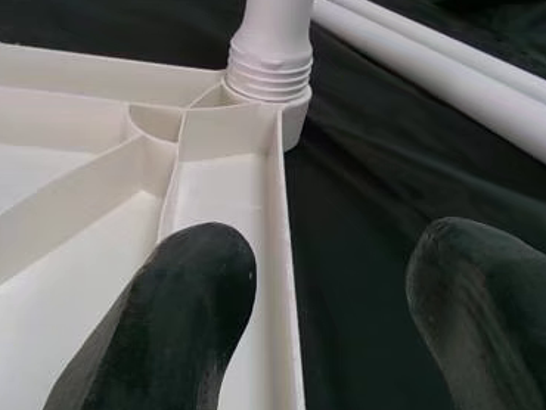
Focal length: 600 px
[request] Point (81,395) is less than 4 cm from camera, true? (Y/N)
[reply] N
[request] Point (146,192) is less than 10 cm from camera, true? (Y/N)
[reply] N
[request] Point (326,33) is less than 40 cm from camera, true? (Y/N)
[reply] N
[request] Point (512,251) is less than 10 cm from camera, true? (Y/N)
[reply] Y
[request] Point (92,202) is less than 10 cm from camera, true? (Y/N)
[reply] N
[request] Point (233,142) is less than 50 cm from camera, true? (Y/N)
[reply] Y
